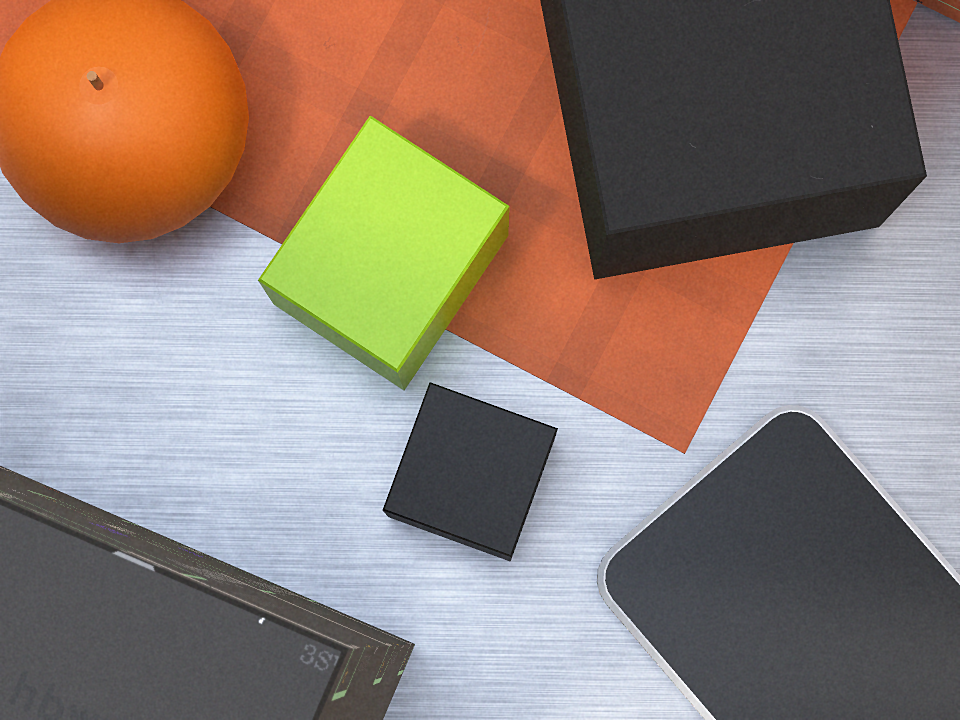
What is the distance between the camera and pixel (900,147) (metres)?
approx. 0.565 m
Could you estimate how far the block at pixel (469,471) is from the camera (metres)?
approx. 0.595 m
Looking at this photo, what's the depth of pixel (65,622) (metres)?
approx. 0.339 m
